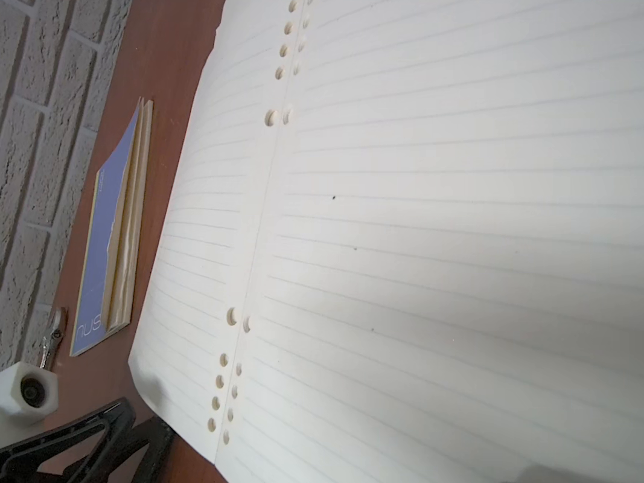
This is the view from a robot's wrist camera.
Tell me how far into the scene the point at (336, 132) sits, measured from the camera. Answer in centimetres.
16.5 cm

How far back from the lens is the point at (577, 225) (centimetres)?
9.5 cm

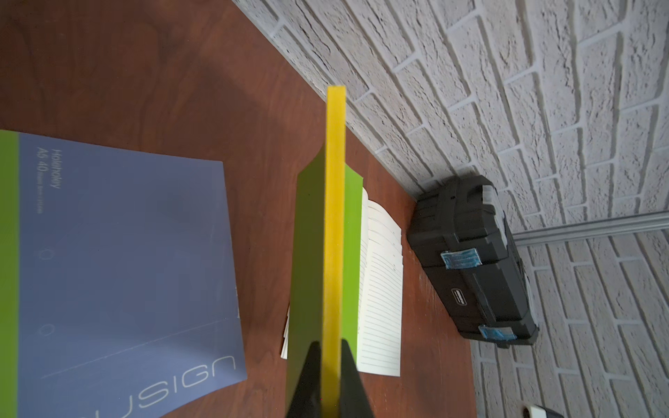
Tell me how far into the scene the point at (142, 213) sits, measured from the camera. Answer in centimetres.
21.1 cm

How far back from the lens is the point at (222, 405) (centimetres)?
22.4 cm

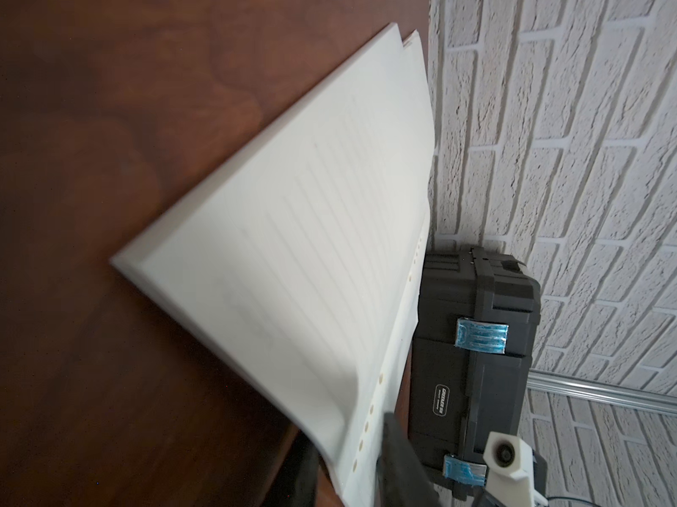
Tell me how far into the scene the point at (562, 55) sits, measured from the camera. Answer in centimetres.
36.3 cm

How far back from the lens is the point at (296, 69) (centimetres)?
7.9 cm

